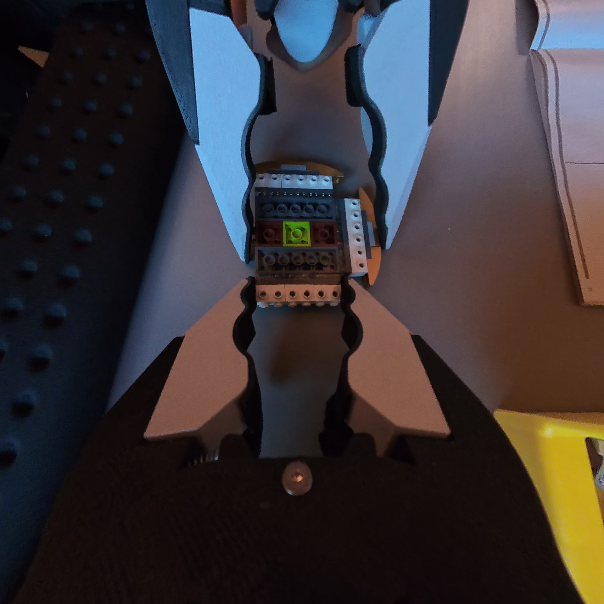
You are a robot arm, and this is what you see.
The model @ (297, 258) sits 5.8 in from the camera.
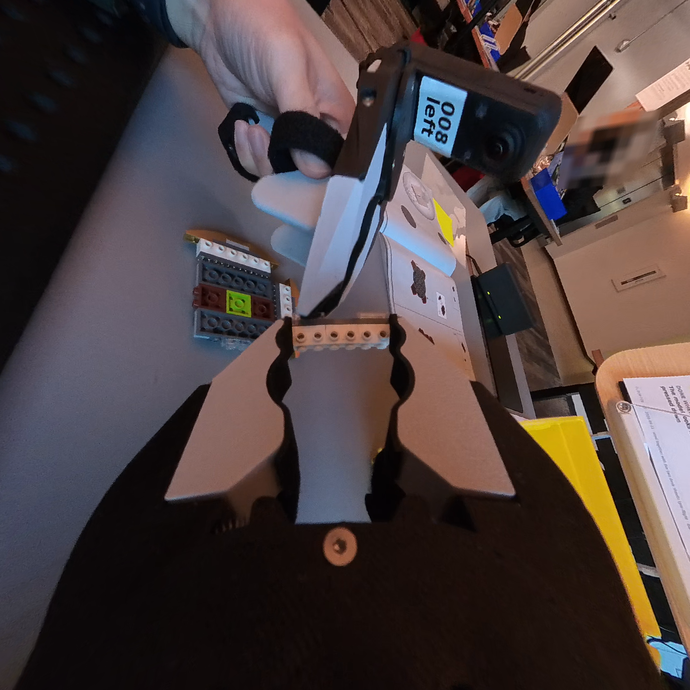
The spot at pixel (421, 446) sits 2.8 in from the camera.
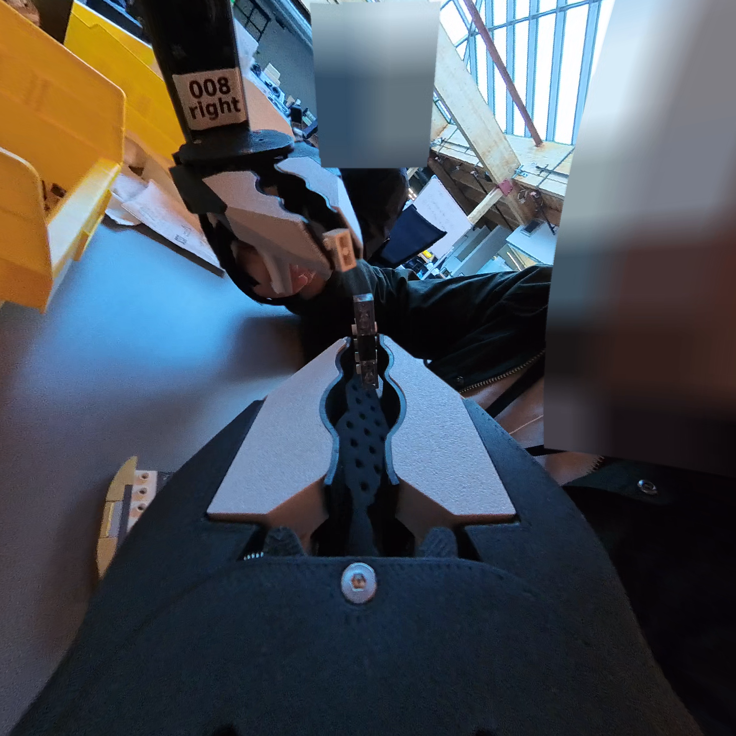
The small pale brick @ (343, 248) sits 5.3 in from the camera.
